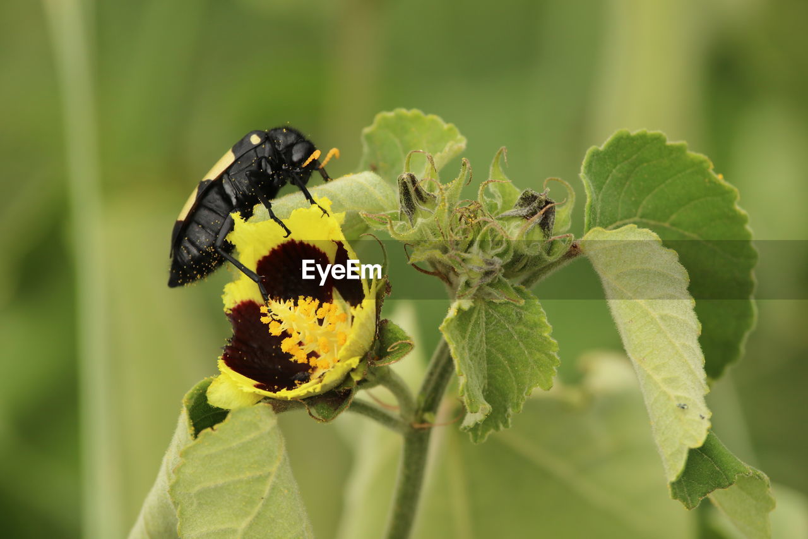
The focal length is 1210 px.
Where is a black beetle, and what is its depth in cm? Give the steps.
Pixel: (239, 195)
Edges: (168, 284), (300, 133)
Size in pixels = √((300 - 168)² + (284 - 133)²) = 201 px
True size ≈ 2.5 cm
Distance = focal length · true size / size in pixels = 1210 · 2.5 / 201 = 15.0 cm
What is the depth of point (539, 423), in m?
0.188
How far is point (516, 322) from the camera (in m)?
0.135
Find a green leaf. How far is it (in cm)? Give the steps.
Pixel: (655, 334)
Edges: (623, 227), (680, 472)
Size in pixels = √((680 - 623)² + (472 - 227)²) = 252 px
True size ≈ 2.8 cm
Distance = focal length · true size / size in pixels = 1210 · 2.8 / 252 = 13.4 cm
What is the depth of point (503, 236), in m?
0.133
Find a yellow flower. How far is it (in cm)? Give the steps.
Pixel: (293, 313)
Edges: (273, 397), (322, 198)
Size in pixels = √((322 - 273)² + (397 - 198)²) = 205 px
True size ≈ 2.5 cm
Distance = focal length · true size / size in pixels = 1210 · 2.5 / 205 = 14.8 cm
